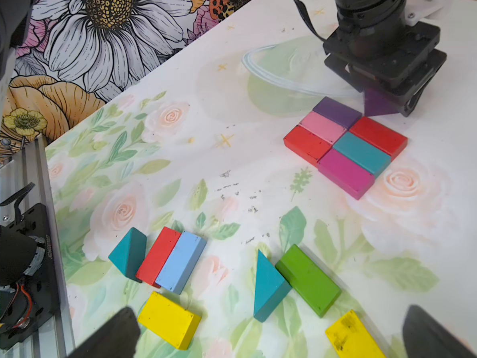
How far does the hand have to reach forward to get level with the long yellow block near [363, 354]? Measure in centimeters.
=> The remaining forward travel before the fingers are even with the long yellow block near [363, 354] is 6.4 cm.
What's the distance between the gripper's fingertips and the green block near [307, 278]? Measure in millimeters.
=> The straight-line distance between the gripper tips and the green block near [307, 278] is 168 mm.
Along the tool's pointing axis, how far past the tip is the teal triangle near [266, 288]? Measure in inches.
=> The fingertips would come level with the teal triangle near [266, 288] after a forward move of 4.3 in.
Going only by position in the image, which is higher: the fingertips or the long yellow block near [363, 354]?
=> In the image, the fingertips appear higher than the long yellow block near [363, 354].
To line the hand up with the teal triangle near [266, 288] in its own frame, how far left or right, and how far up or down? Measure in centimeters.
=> To center the teal triangle near [266, 288] on the tool axis, the gripper moves 0.4 cm to the left and 11.4 cm down.
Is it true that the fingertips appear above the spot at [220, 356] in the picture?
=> Yes.
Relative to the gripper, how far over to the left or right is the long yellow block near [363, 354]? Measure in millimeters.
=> The lateral move that lines the hand up with the long yellow block near [363, 354] is 73 mm to the right.
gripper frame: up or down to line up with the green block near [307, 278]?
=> For pointing at the green block near [307, 278], the required vertical shift in the gripper's frame is down.
